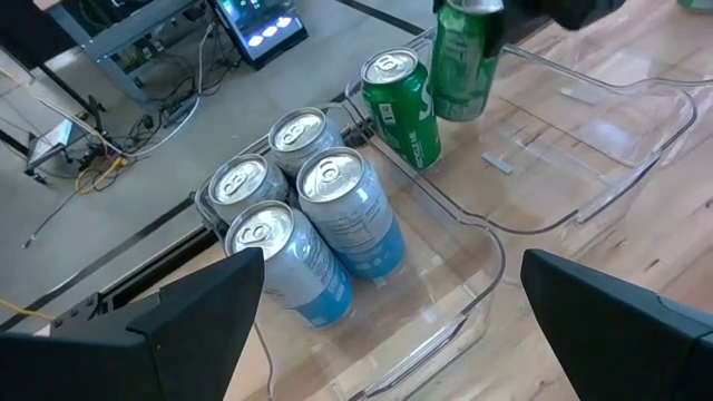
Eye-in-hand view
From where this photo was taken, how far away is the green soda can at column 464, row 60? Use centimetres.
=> 32.8
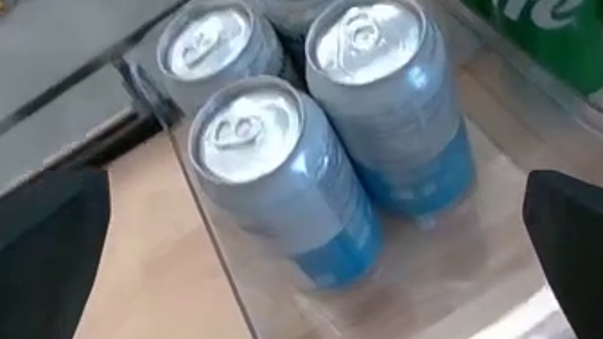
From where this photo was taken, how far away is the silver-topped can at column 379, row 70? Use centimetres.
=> 24.8
